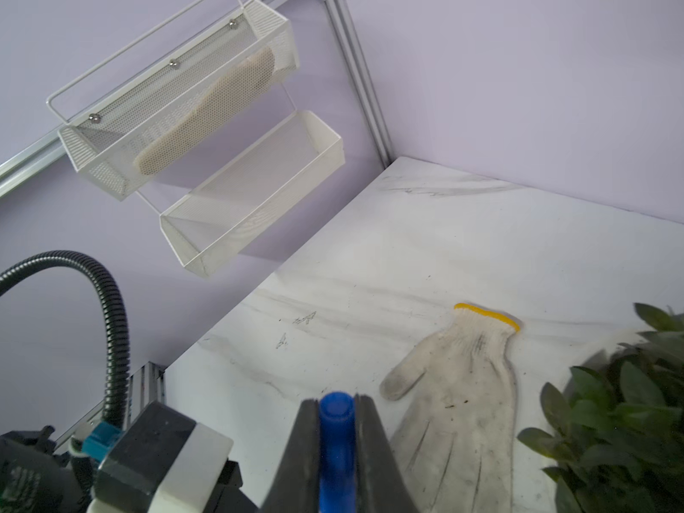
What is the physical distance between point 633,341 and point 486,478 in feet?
0.60

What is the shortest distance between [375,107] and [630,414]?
2.135ft

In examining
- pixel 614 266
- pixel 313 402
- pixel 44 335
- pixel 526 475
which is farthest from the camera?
pixel 44 335

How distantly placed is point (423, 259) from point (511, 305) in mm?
144

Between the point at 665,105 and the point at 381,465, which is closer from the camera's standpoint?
the point at 381,465

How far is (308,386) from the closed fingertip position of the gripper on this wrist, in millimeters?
362

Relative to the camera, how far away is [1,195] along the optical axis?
39.9cm

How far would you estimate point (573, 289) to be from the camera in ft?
1.16

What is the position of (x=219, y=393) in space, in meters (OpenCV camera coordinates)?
(-0.213, 0.220, 0.497)

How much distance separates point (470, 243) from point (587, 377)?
319mm

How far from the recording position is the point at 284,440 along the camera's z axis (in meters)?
0.39

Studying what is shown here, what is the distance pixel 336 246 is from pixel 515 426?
40.0cm

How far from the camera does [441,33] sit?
16.77 inches

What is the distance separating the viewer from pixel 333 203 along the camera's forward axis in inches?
28.18

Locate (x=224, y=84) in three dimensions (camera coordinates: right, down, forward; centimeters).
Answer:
(-15.8, -21.7, 37.6)

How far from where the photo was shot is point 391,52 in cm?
52.6

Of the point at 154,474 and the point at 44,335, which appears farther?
the point at 44,335

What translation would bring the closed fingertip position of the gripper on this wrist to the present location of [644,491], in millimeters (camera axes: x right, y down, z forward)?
(134, 47, 35)

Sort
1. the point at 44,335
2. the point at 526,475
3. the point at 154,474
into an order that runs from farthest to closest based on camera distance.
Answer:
1. the point at 44,335
2. the point at 526,475
3. the point at 154,474

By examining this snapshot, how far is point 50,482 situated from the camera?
16.0 centimetres

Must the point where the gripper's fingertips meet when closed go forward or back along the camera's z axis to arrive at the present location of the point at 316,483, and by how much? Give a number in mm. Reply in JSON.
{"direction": "back", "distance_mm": 30}

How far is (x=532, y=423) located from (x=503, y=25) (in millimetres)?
429

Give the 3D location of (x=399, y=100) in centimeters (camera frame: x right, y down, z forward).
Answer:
(11.8, -30.2, 59.1)

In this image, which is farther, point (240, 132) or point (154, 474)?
point (240, 132)

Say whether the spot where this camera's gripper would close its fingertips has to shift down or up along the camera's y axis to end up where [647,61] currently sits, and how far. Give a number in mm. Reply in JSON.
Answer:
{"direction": "up", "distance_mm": 224}

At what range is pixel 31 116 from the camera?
1.280ft

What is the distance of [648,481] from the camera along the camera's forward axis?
0.443 ft
